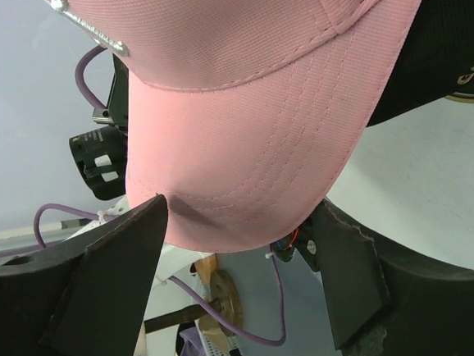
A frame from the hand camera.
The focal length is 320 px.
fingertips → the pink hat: 6.9 cm.
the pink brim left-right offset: Right 0.3 cm.
